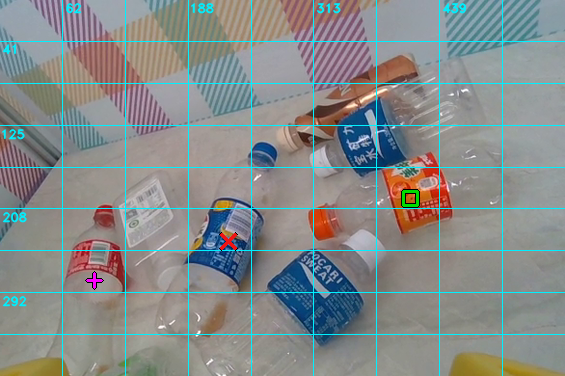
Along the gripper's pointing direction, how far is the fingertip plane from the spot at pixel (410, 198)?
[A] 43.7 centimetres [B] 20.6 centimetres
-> B
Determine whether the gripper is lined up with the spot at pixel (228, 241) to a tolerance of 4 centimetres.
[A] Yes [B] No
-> B
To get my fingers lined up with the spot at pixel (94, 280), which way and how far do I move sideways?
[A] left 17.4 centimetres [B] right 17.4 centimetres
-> A
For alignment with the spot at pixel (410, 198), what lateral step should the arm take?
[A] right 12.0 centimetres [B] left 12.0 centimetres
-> A
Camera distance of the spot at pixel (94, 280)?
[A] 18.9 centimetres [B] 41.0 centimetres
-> B
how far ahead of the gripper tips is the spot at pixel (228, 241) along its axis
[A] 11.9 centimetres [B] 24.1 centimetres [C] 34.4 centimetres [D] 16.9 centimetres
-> B
